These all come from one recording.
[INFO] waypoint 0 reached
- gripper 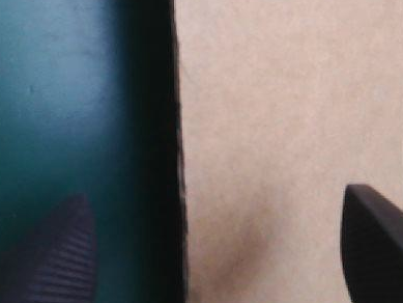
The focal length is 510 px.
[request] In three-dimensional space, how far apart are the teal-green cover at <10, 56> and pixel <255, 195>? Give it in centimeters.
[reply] 7.8 cm.
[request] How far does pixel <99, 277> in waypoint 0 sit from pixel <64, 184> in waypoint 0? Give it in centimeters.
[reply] 2.9 cm.
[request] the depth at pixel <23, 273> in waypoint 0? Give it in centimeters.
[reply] 8.7 cm.
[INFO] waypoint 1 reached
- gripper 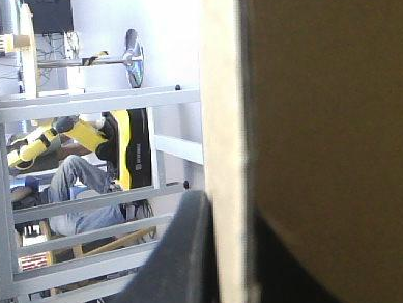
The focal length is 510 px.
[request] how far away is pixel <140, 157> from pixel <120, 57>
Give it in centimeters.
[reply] 79.2 cm.
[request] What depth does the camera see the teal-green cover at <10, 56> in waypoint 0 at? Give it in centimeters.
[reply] 13.7 cm.
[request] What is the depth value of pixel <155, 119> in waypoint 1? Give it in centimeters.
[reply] 323.2 cm.
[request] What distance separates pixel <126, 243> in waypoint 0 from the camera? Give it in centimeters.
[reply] 15.6 cm.
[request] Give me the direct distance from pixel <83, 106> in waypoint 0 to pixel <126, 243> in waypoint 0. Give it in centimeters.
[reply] 4.3 cm.
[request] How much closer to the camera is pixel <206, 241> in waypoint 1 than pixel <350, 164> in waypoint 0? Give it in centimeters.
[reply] 7.7 cm.
